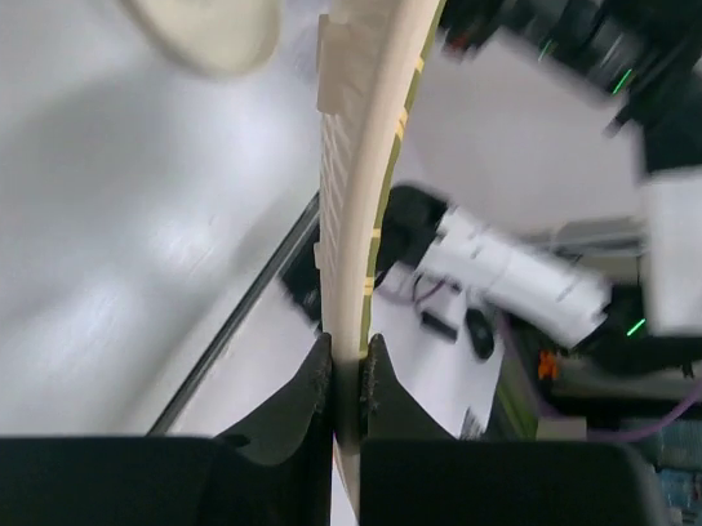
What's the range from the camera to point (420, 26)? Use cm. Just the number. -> 8.5
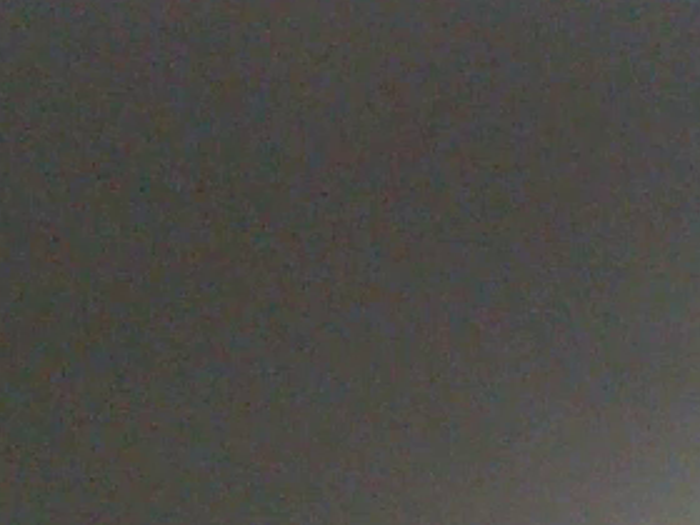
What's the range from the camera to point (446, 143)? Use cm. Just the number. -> 16.7
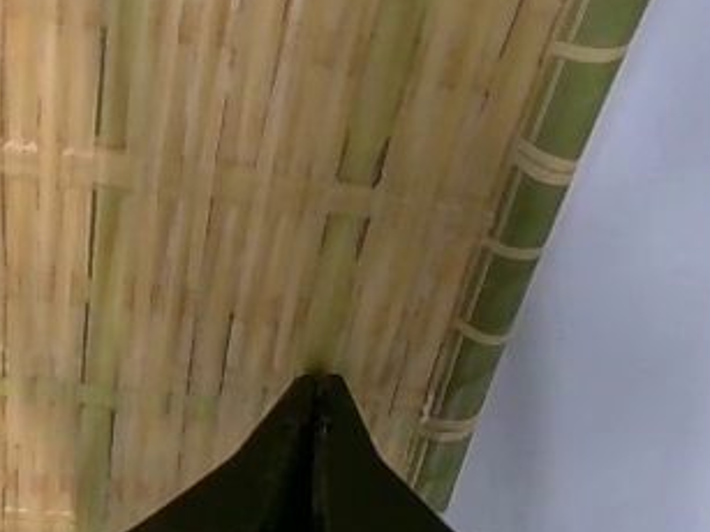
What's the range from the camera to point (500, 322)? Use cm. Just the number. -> 14.3
